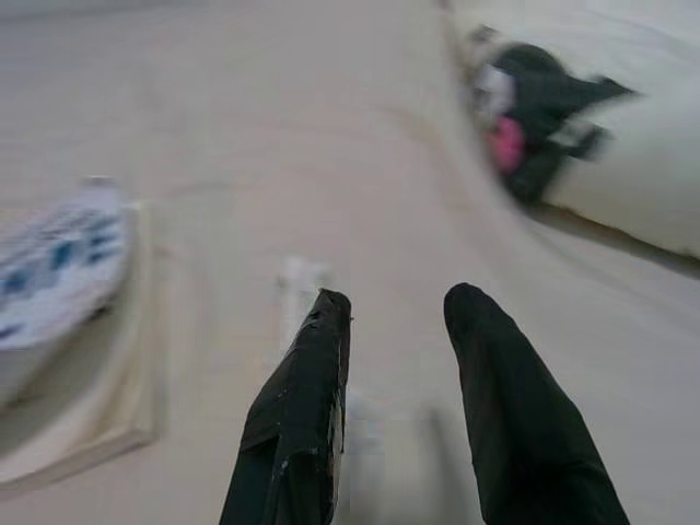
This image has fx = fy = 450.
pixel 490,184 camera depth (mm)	319
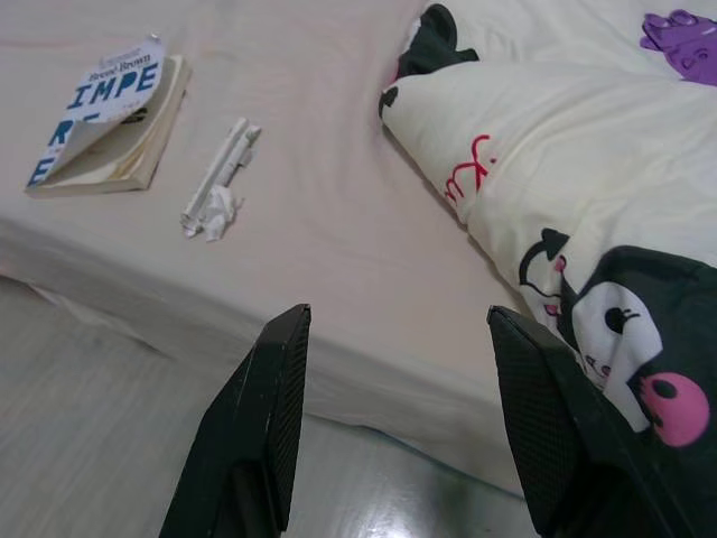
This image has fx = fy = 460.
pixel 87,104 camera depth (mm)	548
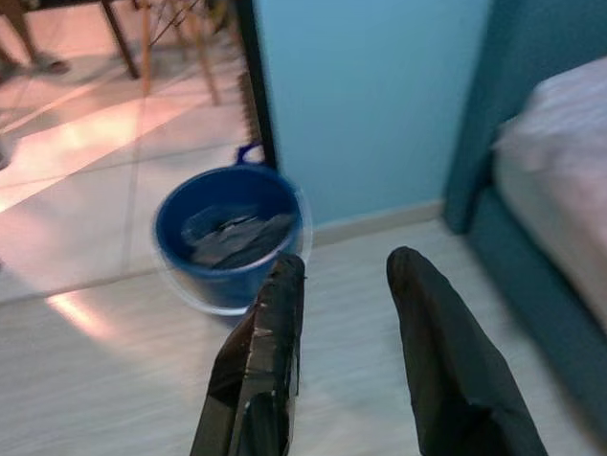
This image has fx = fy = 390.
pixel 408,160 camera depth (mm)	870
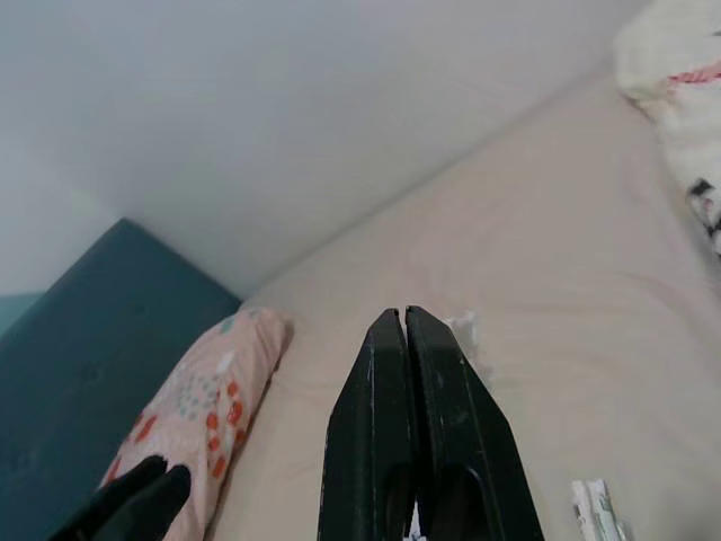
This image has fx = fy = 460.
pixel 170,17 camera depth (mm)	890
